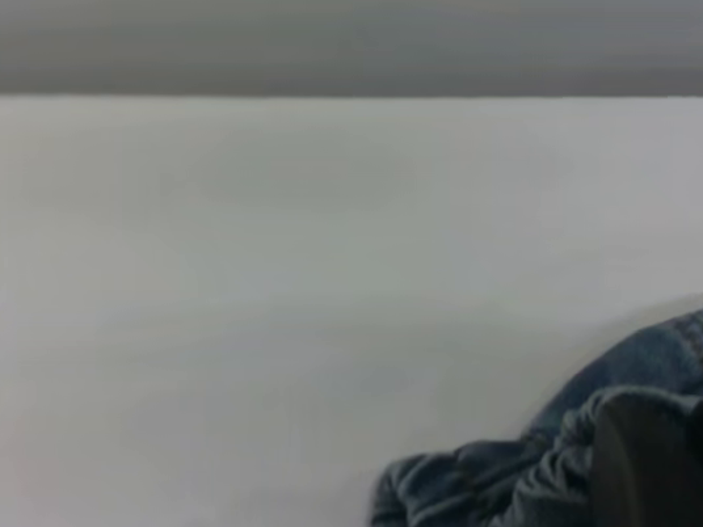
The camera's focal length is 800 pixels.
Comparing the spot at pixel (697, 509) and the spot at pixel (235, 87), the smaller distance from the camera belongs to the spot at pixel (697, 509).
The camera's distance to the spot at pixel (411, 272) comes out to 32.9 centimeters.
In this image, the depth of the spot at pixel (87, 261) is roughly 32.2 centimeters.
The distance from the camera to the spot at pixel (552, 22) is 42.4 centimeters.
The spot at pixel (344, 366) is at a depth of 30.2 centimeters.
